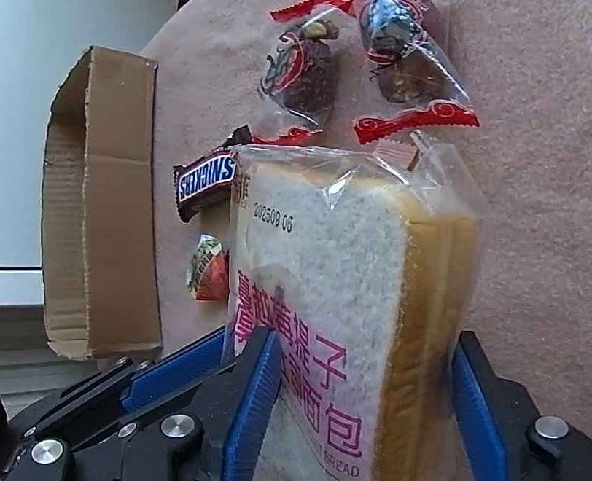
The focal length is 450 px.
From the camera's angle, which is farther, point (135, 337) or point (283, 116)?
point (135, 337)

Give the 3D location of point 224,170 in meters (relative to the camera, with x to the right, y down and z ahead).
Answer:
(-0.041, -0.040, 0.253)

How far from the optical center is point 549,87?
136mm

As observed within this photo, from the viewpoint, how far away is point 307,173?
10.9 centimetres

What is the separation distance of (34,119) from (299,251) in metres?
0.517

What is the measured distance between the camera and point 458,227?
0.295 feet

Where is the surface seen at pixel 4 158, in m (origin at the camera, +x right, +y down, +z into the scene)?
(-0.351, -0.092, 0.447)

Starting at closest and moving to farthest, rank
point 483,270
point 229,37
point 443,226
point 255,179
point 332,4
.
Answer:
1. point 443,226
2. point 255,179
3. point 483,270
4. point 332,4
5. point 229,37

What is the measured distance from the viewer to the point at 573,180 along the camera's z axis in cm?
13.0

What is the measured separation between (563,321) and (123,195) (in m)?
0.310

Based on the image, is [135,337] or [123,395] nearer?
[123,395]

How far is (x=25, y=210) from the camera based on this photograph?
463 mm

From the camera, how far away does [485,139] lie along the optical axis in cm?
15.5

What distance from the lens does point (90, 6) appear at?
53.5 centimetres

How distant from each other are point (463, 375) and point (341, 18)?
17.3 centimetres

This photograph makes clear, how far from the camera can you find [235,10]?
280 millimetres

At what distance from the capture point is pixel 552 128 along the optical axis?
13.5cm

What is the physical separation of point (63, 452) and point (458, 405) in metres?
0.085

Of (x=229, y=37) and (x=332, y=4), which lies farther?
(x=229, y=37)

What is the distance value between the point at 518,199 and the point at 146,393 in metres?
0.156

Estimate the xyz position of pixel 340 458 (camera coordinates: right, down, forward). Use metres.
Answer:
(0.010, 0.054, 0.101)

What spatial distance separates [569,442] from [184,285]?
0.934ft

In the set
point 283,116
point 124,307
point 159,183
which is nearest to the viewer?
point 283,116
